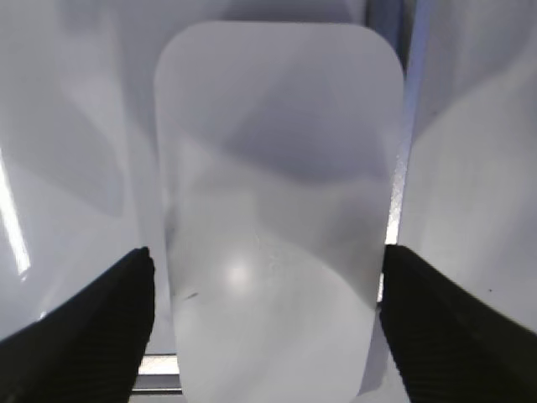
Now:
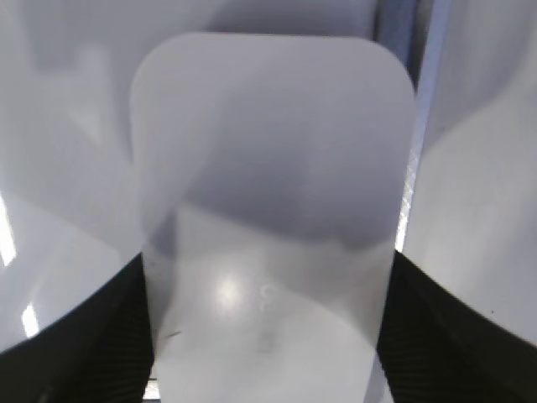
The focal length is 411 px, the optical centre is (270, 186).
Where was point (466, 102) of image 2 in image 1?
[453, 88]
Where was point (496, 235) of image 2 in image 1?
[488, 218]
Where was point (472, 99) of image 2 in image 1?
[459, 85]
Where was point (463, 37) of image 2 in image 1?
[447, 26]
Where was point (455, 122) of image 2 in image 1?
[443, 108]
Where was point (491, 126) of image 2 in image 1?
[478, 111]
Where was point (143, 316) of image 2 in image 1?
on the gripper
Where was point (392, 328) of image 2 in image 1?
on the gripper
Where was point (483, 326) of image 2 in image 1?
on the gripper
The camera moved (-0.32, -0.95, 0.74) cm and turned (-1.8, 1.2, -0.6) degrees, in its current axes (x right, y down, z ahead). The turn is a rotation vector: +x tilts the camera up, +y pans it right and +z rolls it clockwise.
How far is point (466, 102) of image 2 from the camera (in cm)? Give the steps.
In image 1: (453, 88)
Lens distortion: small
With the camera's turn undone = (453, 88) rotated by (1.8, -1.2, 0.6) degrees = (445, 77)
Disparity in y = 77 - 102 = -25 px
Pixels from centre = 77 - 186 = -109 px
Depth = (focal length · move down - pixels from centre · move ahead) / disparity = (411 · (-0.95) - (-109) · 0.74) / (-25) = (-390.45 - (-80.66)) / (-25) = -309.79 / (-25) = 12.4 cm
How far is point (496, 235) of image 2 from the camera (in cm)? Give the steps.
In image 1: (488, 218)
Lens distortion: small
With the camera's turn undone = (488, 218) rotated by (1.8, -1.2, 0.6) degrees = (476, 207)
Disparity in y = 207 - 235 = -28 px
Pixels from centre = 207 - 186 = 21 px
Depth = (focal length · move down - pixels from centre · move ahead) / disparity = (411 · (-0.95) - 21 · 0.74) / (-28) = (-390.45 - 15.54) / (-28) = -405.99 / (-28) = 14.5 cm
